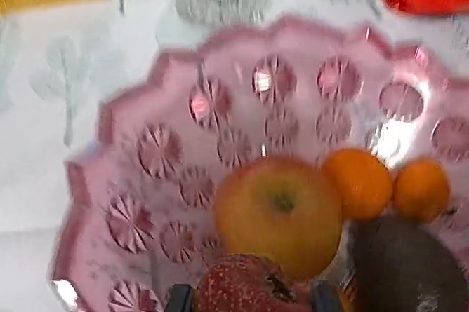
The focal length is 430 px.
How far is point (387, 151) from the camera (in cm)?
27.1
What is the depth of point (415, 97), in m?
0.262
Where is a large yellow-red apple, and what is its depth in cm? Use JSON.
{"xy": [278, 209], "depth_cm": 19.8}
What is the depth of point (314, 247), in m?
0.201
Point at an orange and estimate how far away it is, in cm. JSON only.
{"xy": [364, 184], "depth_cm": 23.2}
